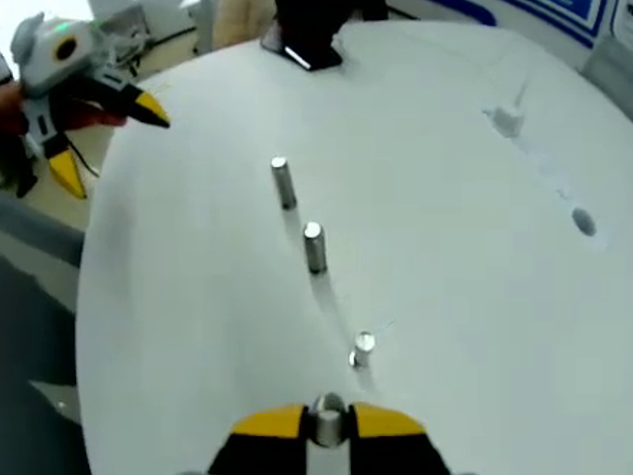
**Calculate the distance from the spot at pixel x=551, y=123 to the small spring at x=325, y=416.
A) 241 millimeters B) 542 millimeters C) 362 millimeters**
B

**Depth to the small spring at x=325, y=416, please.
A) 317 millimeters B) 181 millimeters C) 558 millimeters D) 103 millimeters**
D

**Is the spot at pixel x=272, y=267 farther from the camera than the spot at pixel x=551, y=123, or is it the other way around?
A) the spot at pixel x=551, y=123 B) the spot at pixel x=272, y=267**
A

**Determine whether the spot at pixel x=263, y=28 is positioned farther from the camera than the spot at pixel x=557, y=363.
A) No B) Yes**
B

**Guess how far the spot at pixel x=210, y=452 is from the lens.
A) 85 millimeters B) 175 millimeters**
B

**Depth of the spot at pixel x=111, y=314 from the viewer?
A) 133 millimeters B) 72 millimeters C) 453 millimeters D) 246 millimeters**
D

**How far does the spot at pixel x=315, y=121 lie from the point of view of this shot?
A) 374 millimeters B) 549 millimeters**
A

